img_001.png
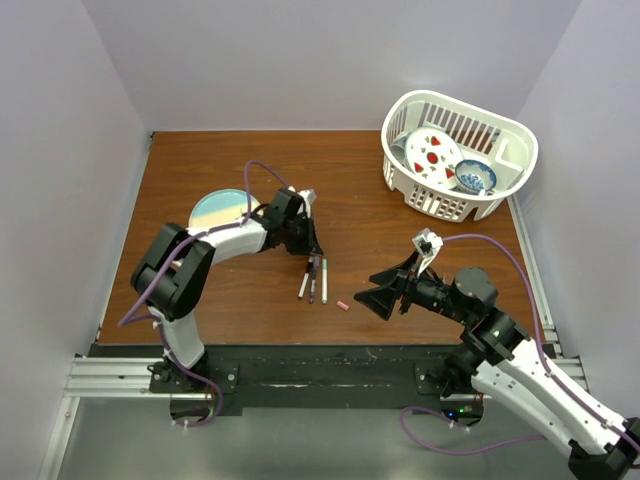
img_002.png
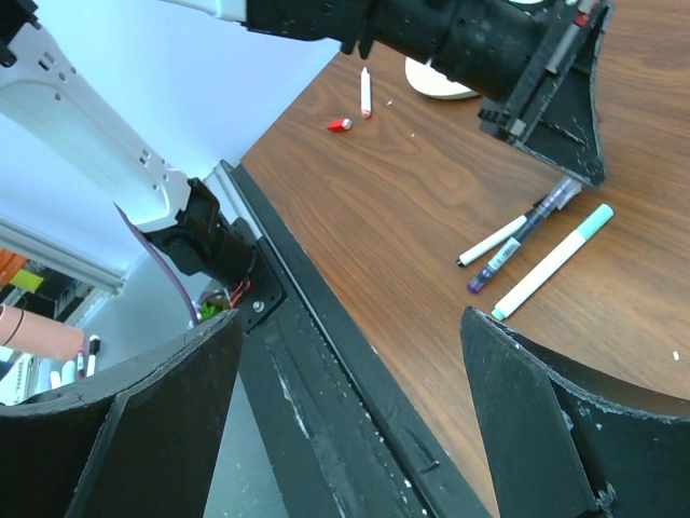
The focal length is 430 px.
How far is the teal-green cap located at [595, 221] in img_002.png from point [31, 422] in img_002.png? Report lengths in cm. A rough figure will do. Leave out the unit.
36
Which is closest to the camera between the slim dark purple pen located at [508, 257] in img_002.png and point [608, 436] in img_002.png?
point [608, 436] in img_002.png
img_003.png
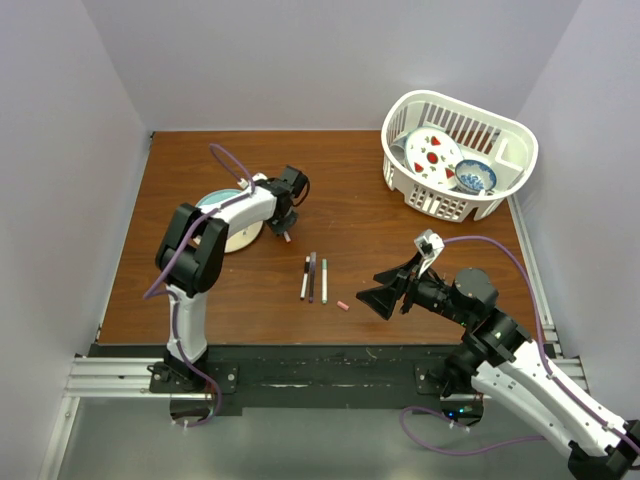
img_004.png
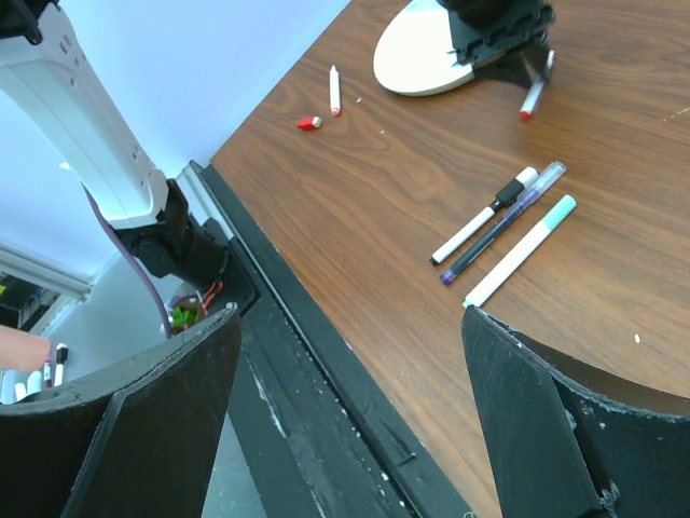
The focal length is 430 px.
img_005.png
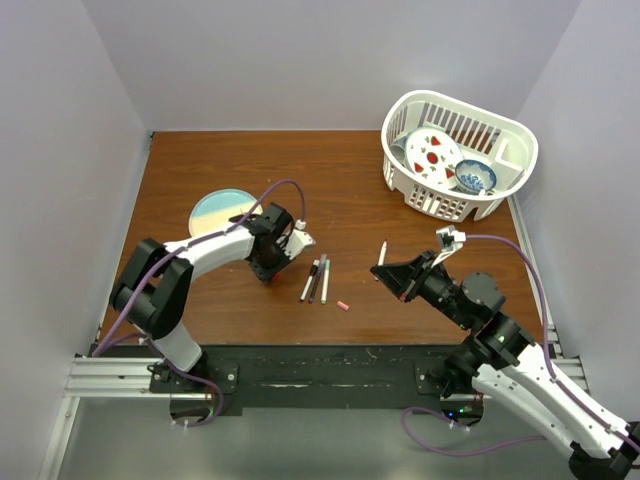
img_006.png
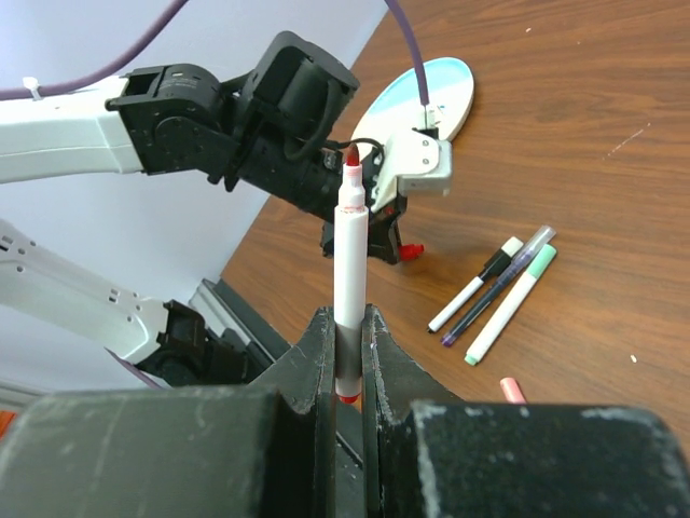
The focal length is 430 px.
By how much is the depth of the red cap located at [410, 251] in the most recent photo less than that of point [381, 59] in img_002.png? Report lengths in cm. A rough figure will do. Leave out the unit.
17
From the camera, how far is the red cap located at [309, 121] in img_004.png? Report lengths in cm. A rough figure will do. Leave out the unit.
60
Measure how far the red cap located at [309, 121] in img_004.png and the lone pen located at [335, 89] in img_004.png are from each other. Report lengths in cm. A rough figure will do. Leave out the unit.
6
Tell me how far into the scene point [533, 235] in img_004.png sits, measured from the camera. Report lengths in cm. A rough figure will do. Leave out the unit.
34
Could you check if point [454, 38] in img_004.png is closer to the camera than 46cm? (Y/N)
Y.
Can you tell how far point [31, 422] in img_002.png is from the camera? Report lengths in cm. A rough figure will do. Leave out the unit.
5
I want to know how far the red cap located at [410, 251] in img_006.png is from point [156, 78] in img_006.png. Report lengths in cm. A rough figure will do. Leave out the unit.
28
